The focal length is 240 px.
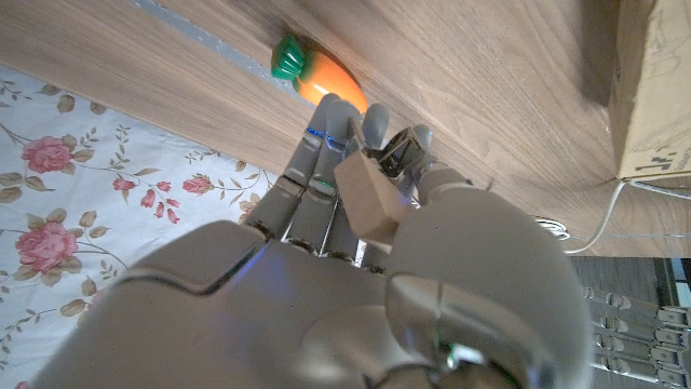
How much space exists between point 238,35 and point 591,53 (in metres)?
0.28

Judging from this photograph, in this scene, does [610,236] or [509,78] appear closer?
[509,78]

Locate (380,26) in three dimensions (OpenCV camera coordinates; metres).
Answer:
(0.023, -0.122, 0.181)

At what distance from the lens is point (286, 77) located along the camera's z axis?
0.650 feet

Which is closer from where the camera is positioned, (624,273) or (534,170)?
(534,170)

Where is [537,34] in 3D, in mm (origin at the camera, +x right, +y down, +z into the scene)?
(130, -108, 167)

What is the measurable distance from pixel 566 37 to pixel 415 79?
0.10 metres

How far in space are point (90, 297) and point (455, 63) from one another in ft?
1.77

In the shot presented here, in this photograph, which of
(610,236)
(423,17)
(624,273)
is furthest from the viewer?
(624,273)

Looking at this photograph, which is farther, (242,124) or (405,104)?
(242,124)

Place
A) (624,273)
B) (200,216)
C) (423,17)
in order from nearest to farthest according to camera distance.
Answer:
1. (423,17)
2. (200,216)
3. (624,273)

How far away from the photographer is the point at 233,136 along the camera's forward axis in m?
0.38

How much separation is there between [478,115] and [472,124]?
0.02 m

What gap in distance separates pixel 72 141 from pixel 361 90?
445 millimetres

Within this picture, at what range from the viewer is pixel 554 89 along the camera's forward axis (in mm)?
205

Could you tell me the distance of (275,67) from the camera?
191 millimetres

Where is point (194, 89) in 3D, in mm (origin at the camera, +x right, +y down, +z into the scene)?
(-186, -126, 288)

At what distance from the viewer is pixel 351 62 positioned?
0.706ft

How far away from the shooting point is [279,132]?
1.139 feet

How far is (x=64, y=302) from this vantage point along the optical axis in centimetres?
33.5

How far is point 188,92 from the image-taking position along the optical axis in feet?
0.97

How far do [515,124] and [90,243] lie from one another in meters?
0.58

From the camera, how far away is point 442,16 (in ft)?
0.55
